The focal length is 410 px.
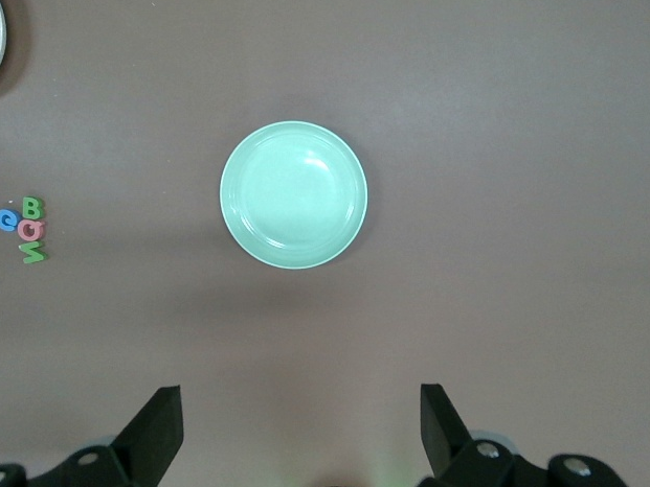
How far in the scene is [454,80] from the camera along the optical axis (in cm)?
52.9

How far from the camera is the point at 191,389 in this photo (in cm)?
63.6

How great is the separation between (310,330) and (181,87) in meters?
0.388

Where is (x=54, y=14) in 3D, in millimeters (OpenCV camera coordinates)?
(-357, -304, 535)

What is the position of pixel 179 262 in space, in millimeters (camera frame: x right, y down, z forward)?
(-213, 28, 595)

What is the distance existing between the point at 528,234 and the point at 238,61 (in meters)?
0.463

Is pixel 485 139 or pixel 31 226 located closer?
pixel 485 139

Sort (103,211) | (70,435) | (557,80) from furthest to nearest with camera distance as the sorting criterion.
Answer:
1. (70,435)
2. (103,211)
3. (557,80)

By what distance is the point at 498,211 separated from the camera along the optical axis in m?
0.560

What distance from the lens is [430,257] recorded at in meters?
0.577

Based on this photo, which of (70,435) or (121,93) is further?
(70,435)

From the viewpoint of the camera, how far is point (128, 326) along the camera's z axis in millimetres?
620

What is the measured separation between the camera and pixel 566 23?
0.509 meters

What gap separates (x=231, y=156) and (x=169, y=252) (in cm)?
17.6

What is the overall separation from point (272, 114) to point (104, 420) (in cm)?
55.6

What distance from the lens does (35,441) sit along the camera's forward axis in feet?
2.191

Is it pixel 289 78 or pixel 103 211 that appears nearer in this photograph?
pixel 289 78

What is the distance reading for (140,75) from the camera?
54.6 centimetres

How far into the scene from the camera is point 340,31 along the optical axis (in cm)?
52.4

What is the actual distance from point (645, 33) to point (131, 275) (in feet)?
2.517

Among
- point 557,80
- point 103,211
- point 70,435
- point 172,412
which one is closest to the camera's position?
point 172,412

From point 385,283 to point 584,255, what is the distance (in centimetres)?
28.3

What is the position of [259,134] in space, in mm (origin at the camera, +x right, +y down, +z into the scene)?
(-87, -144, 533)
